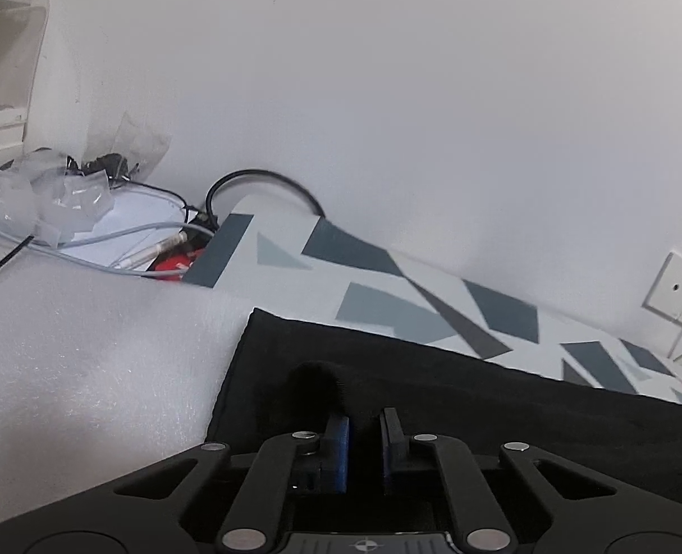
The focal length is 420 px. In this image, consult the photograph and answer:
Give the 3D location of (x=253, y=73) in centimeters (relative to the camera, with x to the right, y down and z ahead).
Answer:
(-9.8, -22.4, 41.2)

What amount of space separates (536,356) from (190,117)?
45.2 cm

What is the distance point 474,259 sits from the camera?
0.490m

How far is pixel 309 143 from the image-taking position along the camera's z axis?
1.460 ft

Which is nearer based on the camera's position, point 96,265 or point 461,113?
point 96,265

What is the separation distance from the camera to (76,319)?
0.219m

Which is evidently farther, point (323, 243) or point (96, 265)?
point (323, 243)

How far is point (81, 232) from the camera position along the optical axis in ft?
1.084

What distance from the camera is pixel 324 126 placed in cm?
43.6

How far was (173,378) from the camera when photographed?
0.208 meters

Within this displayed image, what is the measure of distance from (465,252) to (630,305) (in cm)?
27.9

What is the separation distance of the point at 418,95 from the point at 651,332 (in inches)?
19.66

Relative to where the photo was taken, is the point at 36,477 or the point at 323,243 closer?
the point at 36,477

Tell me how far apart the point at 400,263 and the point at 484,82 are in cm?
22.7

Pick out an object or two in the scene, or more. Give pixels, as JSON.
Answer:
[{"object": "black garment", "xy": [532, 413]}]

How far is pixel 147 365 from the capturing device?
0.210 m

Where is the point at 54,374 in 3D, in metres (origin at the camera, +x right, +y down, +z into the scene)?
(-0.150, 0.047, 0.174)

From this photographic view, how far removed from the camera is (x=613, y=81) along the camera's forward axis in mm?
381
